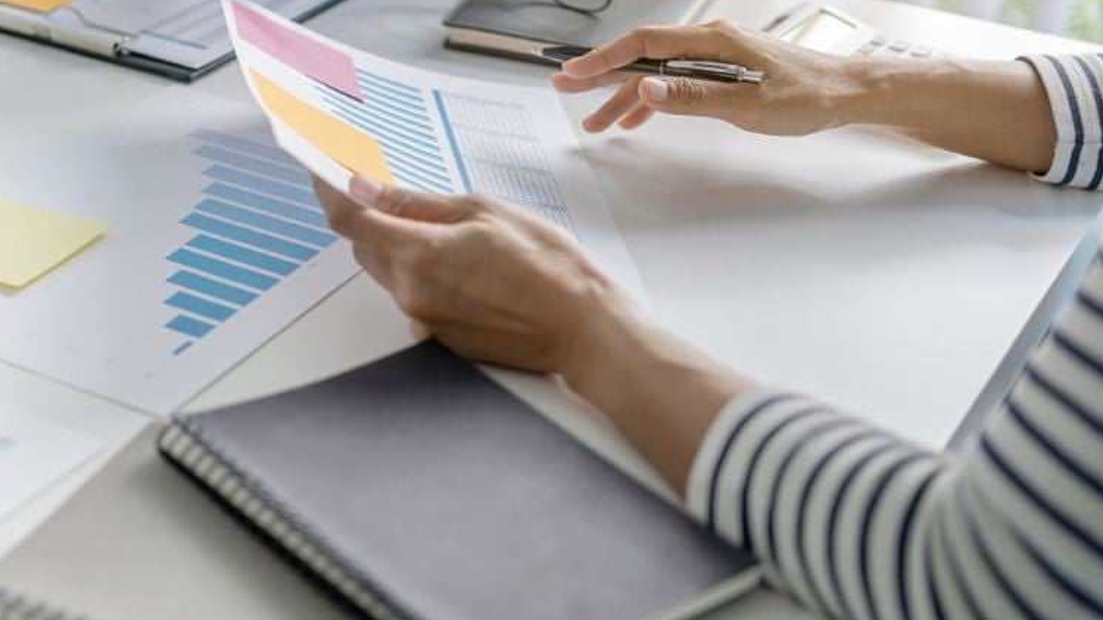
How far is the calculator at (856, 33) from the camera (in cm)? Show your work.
Endpoints: (777, 18), (930, 56)
True size ≈ 12.1 cm
Size in pixels = √((930 - 777)² + (56 - 18)²) = 158 px
Focal length ≈ 1560 px
Distance = focal length · true size / size in pixels = 1560 · 12.1 / 158 = 119.5 cm
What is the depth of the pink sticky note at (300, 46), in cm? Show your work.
Endpoints: (226, 14), (356, 77)
True size ≈ 9.8 cm
Size in pixels = √((356 - 226)² + (77 - 14)²) = 144 px
Distance = focal length · true size / size in pixels = 1560 · 9.8 / 144 = 106.2 cm
